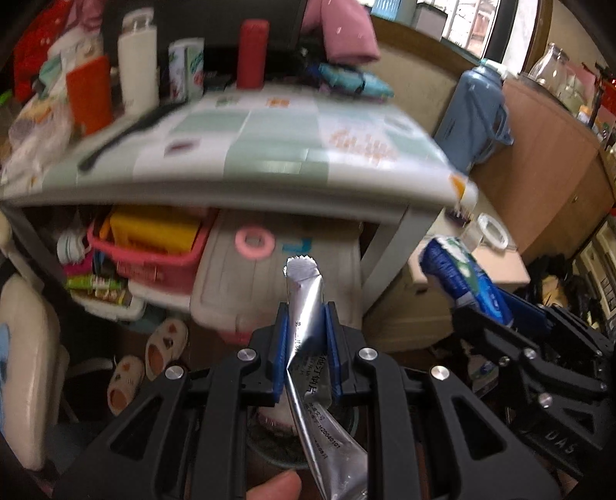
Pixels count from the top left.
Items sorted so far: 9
### Seen from the camera, which is farther off, the crumpled silver foil sachet near (x=306, y=300) or the pink basket near (x=154, y=254)?
pink basket

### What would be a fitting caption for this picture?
A black gripper with blue pads holds a crumpled silver packet in front of a cluttered table.

### Camera-wise, the surface at (x=301, y=152) or the surface at (x=198, y=100), which is closer?
surface at (x=301, y=152)

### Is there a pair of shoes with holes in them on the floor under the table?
Yes, a pair of light-coloured shoes with holes is on the floor at the left.

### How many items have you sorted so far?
9 items

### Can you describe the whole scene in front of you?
I see a cluttered room with a table covered by a checked cloth, with bottles and other containers on top. Beneath it are storage boxes, a basket and a pair of shoes, and a blue jug stands near a wooden cabinet to the right. My gripper is in the foreground, holding a shiny packet.

